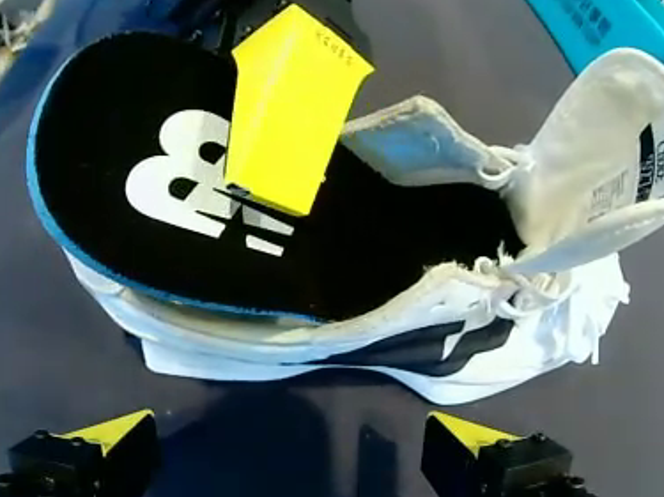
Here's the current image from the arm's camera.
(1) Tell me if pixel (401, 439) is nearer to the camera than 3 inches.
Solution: no
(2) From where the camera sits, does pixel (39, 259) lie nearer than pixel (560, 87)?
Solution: yes
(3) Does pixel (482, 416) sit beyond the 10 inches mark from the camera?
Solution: no
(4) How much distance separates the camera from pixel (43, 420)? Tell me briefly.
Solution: About 6 inches.
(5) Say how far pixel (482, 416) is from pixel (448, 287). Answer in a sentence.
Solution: They're about 6 inches apart.
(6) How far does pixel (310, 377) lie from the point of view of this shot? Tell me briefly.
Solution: 7 inches, roughly.
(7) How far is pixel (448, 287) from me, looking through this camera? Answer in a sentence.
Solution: Pixel (448, 287) sits about 4 inches away.
